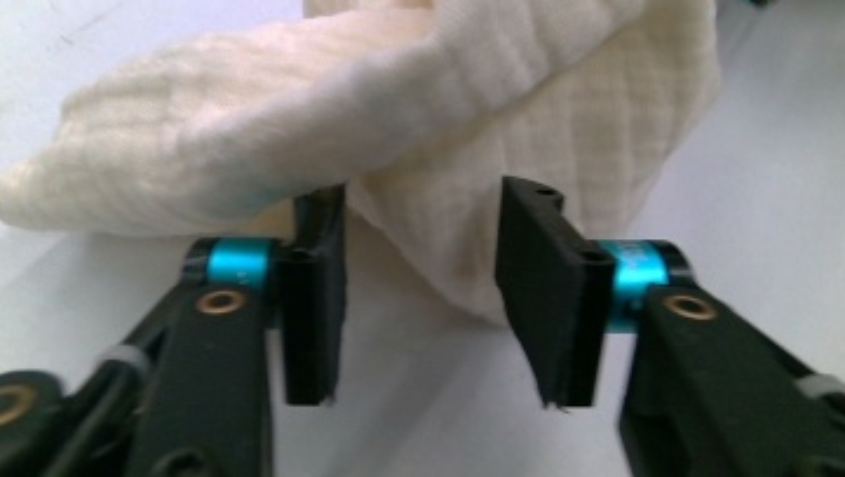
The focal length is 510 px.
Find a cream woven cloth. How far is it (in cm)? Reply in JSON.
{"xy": [498, 52], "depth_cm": 9.4}
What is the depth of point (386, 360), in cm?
13.0
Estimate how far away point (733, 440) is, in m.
0.05
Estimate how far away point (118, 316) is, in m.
0.13
